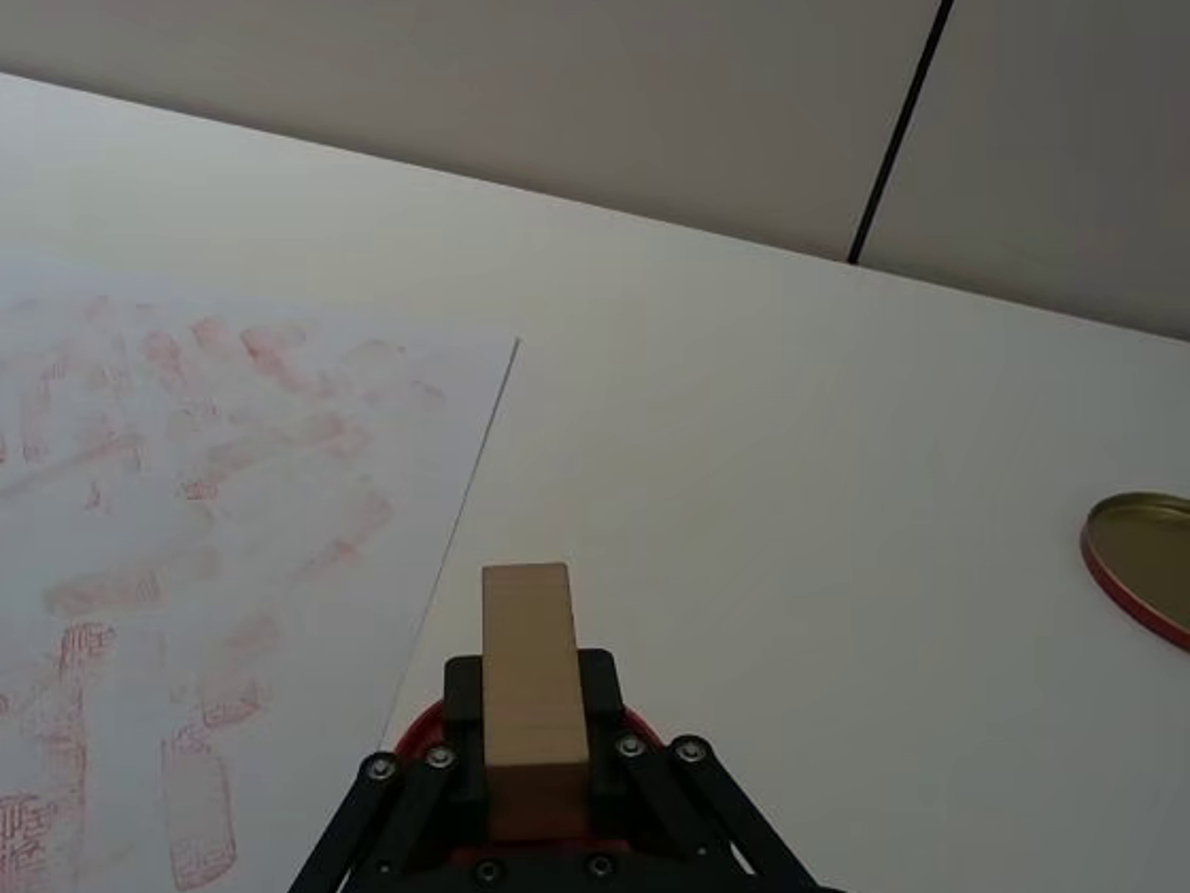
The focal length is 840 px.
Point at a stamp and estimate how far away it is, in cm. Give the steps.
Position in the image: (530, 681)
Edge pixels: (482, 704), (584, 702)
Size in the image = sqrt((584 - 482)**2 + (704 - 702)**2) = 102 px
Real size ~ 1.9 cm
Depth = focal length * real size / size in the image = 840 * 1.9 / 102 = 15.6 cm
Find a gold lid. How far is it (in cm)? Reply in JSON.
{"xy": [1146, 562], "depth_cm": 24.0}
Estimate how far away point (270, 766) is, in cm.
18.0
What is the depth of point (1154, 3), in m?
0.287
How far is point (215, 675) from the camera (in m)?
0.195
